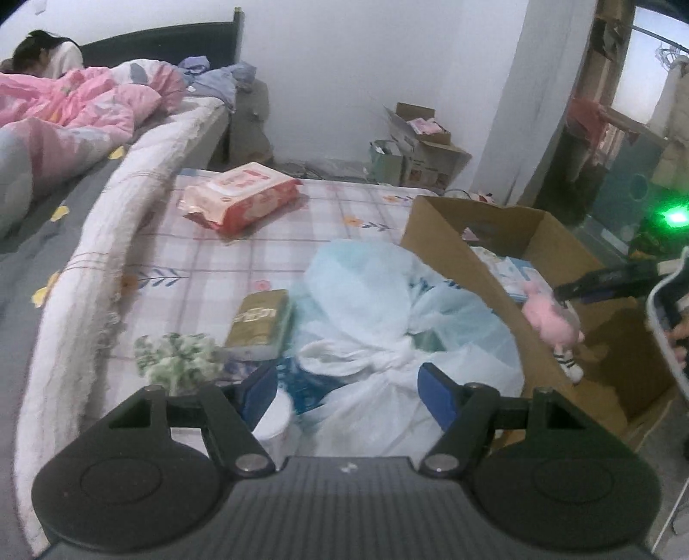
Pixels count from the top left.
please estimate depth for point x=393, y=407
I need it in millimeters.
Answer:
211
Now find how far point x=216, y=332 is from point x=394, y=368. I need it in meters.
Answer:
0.198
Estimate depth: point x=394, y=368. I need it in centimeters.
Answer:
21.7
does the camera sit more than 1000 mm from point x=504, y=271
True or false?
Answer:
False
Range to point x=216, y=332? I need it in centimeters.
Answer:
31.8
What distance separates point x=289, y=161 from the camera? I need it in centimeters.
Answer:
186.2
